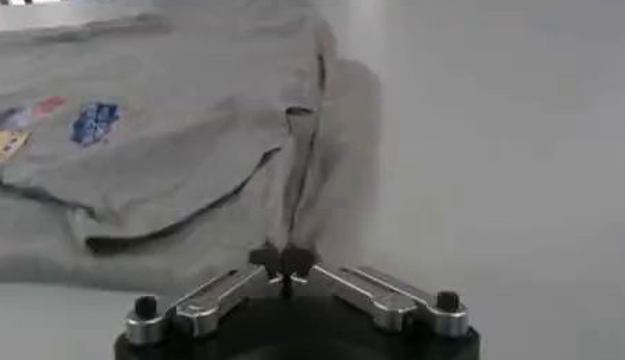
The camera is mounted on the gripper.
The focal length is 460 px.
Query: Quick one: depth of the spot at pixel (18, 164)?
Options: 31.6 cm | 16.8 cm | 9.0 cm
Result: 31.6 cm
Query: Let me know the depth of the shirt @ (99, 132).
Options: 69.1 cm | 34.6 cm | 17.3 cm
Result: 34.6 cm
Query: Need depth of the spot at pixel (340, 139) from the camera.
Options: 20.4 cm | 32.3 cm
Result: 32.3 cm
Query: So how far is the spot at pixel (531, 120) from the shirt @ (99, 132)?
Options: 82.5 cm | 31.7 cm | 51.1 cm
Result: 31.7 cm
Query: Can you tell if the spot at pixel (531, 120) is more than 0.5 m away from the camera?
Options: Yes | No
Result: No
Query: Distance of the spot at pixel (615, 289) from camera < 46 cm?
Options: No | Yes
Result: Yes
